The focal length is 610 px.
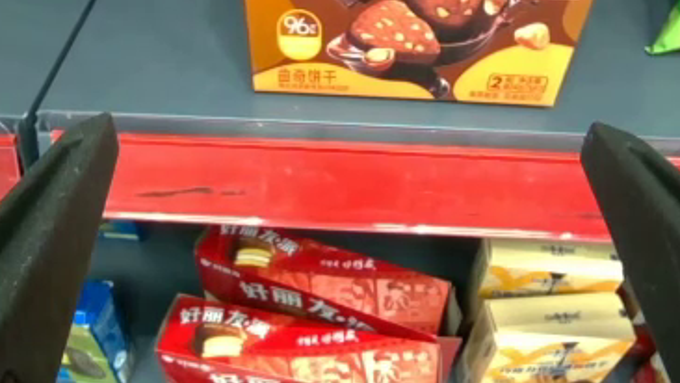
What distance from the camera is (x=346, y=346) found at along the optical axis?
1.787 feet

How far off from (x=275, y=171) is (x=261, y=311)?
32.0cm

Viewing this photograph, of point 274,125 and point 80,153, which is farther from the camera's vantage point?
point 274,125

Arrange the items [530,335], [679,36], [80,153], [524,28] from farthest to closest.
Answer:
1. [530,335]
2. [679,36]
3. [524,28]
4. [80,153]

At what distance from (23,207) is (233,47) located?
231mm

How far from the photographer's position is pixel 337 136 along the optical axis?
28.0cm

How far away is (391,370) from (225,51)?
34.1 centimetres

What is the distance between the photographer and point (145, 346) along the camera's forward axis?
2.181 feet

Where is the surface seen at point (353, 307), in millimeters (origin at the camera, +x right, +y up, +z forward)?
(12, -109, 580)

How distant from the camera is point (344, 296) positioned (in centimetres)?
58.5

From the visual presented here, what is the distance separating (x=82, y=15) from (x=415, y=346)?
15.01 inches

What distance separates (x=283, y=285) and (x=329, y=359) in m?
0.089

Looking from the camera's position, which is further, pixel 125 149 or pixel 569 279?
pixel 569 279

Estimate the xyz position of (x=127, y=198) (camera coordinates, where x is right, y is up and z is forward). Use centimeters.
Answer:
(-10.1, -0.3, 28.2)

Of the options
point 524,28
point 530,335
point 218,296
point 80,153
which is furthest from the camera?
point 218,296

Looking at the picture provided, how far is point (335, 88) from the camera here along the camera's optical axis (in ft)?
0.931

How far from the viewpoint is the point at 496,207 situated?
293 millimetres

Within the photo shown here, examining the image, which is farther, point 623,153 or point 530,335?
point 530,335

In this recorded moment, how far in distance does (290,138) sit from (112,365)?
0.437 m

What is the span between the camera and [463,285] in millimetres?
646

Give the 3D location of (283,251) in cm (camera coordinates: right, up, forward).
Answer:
(-5.8, -6.0, 60.9)

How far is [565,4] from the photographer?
0.250m

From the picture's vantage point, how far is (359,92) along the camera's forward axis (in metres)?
0.285
